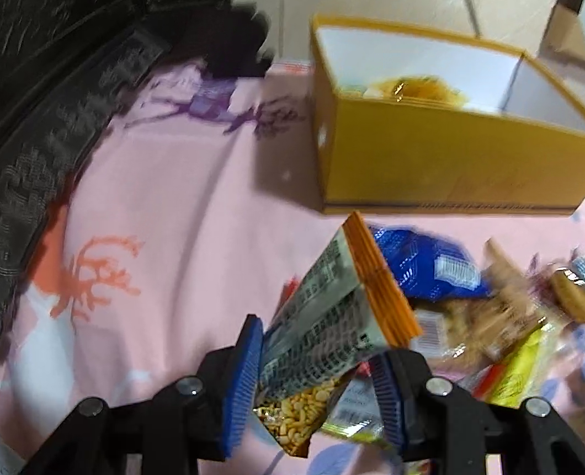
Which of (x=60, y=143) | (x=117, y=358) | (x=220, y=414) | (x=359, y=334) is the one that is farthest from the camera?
(x=60, y=143)

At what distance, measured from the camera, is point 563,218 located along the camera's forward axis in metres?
0.316

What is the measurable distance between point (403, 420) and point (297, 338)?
5.0cm

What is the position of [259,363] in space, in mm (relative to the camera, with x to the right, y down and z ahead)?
(-12, 46, 117)

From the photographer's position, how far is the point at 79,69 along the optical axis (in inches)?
11.43

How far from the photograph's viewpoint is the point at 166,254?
10.95 inches

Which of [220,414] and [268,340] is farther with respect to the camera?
[268,340]

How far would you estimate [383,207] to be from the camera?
0.301m

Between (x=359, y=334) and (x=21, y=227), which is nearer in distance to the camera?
(x=359, y=334)

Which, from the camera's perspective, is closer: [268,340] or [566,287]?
[268,340]

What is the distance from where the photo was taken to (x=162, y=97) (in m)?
0.431

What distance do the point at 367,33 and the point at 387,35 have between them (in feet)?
0.089

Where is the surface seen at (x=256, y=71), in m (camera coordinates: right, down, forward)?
(-0.057, -0.252, 0.473)

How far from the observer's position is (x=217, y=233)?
28.9 cm

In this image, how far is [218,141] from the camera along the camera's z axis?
375 mm

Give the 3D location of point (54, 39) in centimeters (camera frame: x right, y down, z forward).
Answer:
(-24.8, -20.1, 23.9)

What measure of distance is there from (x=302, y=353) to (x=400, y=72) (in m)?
0.429

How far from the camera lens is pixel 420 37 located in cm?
36.6

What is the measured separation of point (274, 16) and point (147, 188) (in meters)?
0.358

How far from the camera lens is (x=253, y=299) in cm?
25.6

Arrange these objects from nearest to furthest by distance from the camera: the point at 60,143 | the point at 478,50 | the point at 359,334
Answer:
the point at 359,334, the point at 60,143, the point at 478,50

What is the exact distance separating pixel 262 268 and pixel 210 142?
0.183 meters

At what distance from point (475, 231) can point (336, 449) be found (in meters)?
0.239
